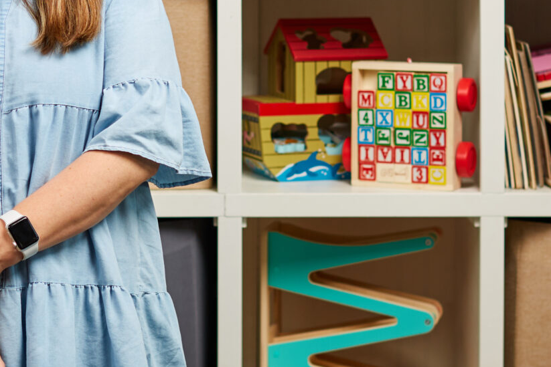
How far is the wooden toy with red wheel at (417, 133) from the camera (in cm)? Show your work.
Endpoints: (343, 101), (477, 101)
Physical size ≈ 24.7 cm
Apparent size = 477 - 343 = 134 px
Focal length ≈ 1180 px
Distance = focal length * physical size / apparent size = 1180 * 24.7 / 134 = 217.5 cm
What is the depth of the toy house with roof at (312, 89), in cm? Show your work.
Endpoints: (312, 18), (312, 180)
Physical size ≈ 30.9 cm
Apparent size = 180 - 18 = 162 px
Distance = focal length * physical size / apparent size = 1180 * 30.9 / 162 = 225.1 cm
